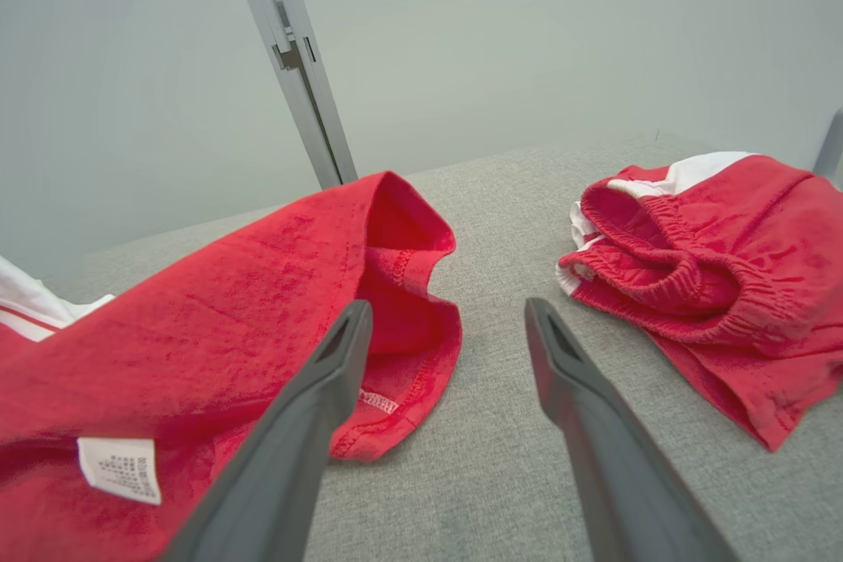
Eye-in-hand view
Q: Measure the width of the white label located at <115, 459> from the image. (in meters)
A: 0.024 m or so.
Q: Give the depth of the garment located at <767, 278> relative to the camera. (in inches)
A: Maybe 6.2 in.
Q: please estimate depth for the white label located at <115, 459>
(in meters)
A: Depth: 0.143 m.
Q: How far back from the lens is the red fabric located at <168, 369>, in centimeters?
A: Around 15.6 cm.
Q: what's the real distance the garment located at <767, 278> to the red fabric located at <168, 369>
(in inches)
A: Just about 9.9 in.
